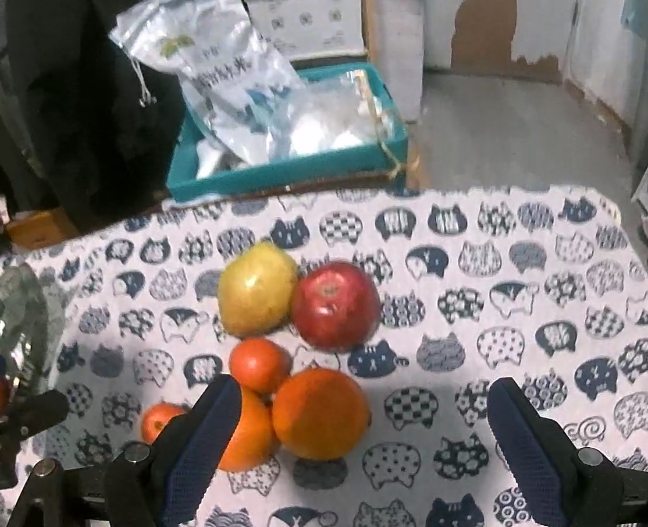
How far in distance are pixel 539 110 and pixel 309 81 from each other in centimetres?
105.5

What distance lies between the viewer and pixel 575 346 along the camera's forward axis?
240 mm

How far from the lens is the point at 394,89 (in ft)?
3.363

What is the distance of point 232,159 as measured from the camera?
545mm

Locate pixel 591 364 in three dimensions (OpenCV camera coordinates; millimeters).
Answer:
(218, 81, 226)

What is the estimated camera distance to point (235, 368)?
25.3 cm

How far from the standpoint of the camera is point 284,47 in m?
0.610

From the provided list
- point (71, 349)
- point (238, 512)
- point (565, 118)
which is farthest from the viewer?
point (565, 118)

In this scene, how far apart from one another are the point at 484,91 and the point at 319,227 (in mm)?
1312

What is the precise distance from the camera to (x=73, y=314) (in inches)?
12.49

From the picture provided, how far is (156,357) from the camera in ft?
0.974

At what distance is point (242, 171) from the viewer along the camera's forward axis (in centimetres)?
46.5

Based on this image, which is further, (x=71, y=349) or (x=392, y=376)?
(x=71, y=349)

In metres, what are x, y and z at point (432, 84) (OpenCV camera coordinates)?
(0.430, -0.756, 1.317)

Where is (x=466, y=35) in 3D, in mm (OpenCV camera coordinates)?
(572, -989, 1225)

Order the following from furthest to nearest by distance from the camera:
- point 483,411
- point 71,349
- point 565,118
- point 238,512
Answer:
point 565,118
point 71,349
point 483,411
point 238,512

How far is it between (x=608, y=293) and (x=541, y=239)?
0.290 ft

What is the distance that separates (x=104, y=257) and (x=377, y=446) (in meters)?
0.345

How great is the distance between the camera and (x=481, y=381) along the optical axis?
0.250 metres

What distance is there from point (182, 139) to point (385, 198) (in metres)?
0.380

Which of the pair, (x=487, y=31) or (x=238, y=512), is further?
(x=487, y=31)

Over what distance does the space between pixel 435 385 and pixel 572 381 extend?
117mm

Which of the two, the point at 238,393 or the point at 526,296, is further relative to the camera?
the point at 526,296
